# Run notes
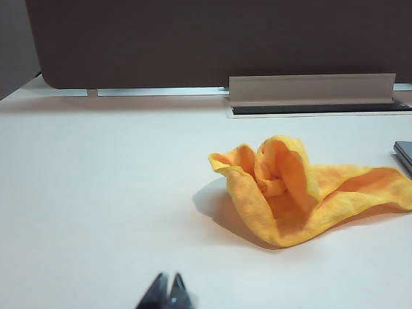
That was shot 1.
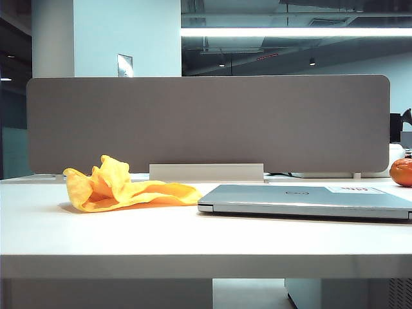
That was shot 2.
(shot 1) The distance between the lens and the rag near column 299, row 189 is 14.1 inches.
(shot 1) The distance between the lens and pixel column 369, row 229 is 14.3 inches.
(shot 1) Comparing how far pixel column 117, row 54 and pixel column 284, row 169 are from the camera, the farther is pixel column 117, row 54.
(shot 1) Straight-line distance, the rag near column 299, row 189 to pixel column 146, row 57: 20.5 inches.
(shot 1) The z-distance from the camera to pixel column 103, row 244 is 13.5 inches.
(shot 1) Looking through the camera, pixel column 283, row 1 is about 27.4 inches away.
